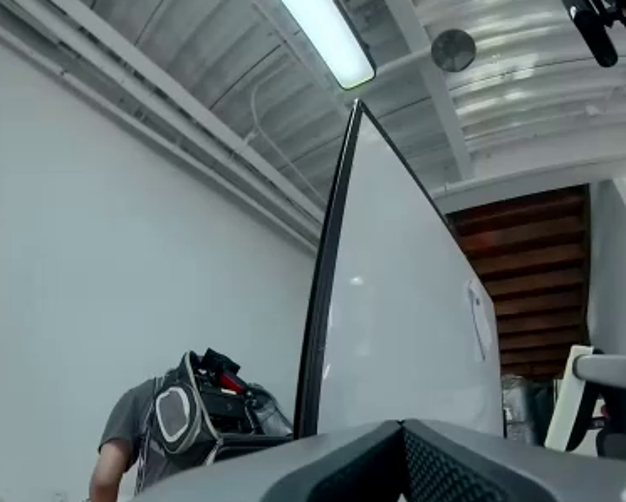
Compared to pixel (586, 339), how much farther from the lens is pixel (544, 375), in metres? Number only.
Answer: 0.33
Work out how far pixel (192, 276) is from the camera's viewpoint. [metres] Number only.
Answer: 1.72
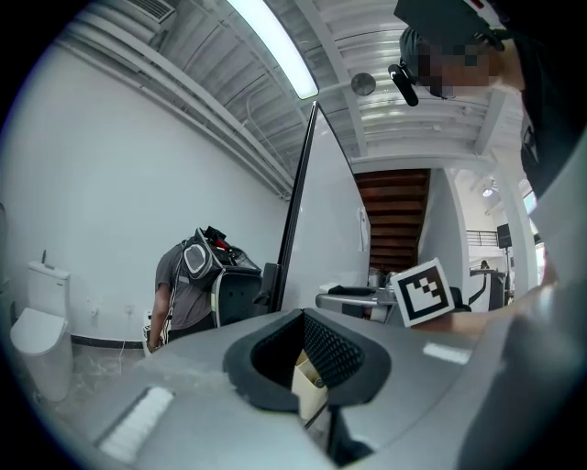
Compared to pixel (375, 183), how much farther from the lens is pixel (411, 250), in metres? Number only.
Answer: 0.44
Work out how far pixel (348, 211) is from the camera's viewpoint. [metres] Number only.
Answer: 0.61
